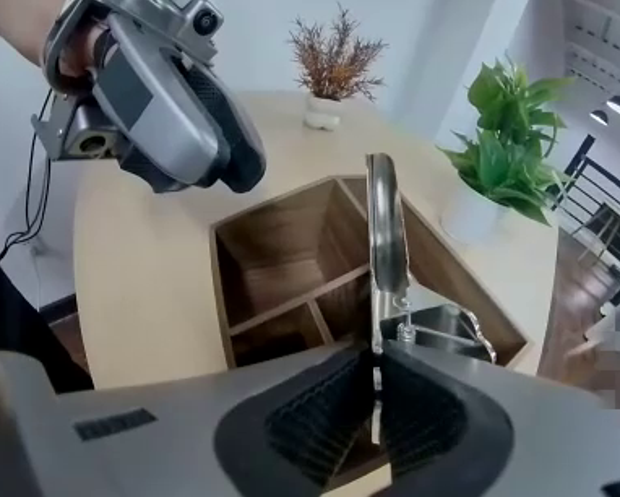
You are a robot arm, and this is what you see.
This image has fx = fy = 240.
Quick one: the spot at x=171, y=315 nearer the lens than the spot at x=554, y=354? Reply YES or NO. YES
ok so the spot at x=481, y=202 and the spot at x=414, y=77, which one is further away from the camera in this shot the spot at x=414, y=77
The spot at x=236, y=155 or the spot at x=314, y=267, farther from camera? the spot at x=314, y=267
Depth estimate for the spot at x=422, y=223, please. 185mm
